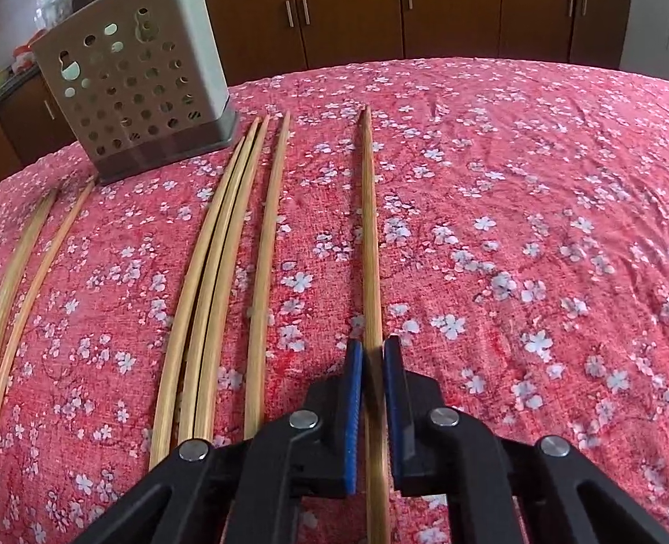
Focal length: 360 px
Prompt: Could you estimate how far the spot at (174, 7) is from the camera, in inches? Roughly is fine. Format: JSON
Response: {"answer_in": 6}

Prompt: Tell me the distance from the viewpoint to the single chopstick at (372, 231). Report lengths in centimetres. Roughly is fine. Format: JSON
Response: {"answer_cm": 17}

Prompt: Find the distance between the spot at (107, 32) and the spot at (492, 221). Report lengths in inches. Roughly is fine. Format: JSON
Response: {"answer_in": 11}

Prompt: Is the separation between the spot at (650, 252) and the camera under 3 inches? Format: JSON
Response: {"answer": false}

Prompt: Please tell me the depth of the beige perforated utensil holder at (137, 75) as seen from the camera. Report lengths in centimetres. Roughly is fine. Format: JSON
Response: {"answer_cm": 19}

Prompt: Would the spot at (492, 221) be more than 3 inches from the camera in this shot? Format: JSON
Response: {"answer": true}

